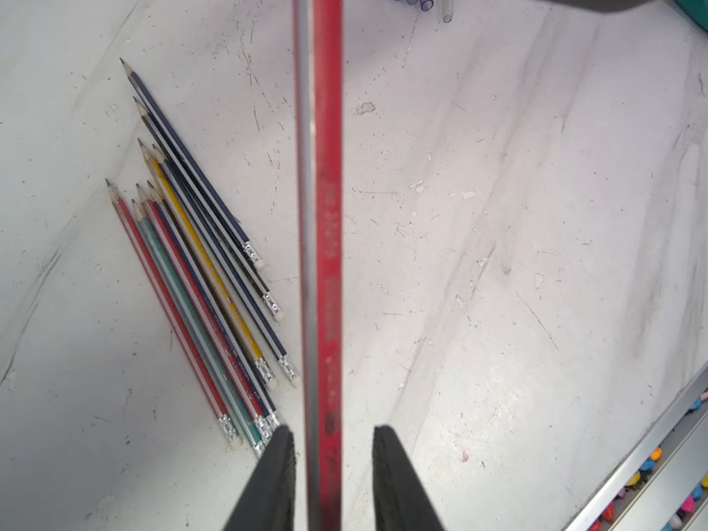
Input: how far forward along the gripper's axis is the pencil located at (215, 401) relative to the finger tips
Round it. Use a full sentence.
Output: The approach depth from the fingertips to the pencil located at (215, 401) is about 4 inches.
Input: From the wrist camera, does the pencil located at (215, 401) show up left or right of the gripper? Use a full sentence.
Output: The side of the gripper that the pencil located at (215, 401) is on is the left.
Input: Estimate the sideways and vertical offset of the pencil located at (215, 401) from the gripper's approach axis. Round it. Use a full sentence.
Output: The alignment correction needed for the pencil located at (215, 401) in the end effector's frame is 3 inches left and 4 inches down.
